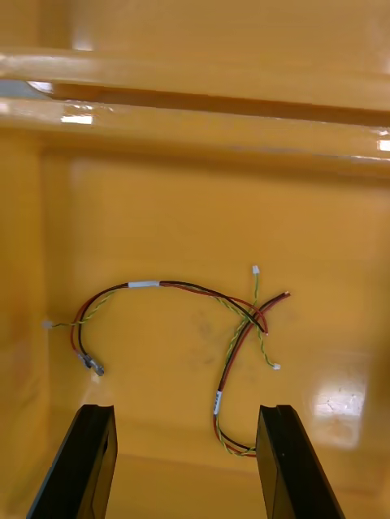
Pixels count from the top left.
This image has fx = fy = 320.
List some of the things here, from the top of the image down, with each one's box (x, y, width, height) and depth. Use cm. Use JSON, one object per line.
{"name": "yellow plastic bin", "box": [0, 0, 390, 519], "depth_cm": 15.9}
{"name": "red black wire harness", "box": [70, 281, 220, 176], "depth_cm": 24.6}

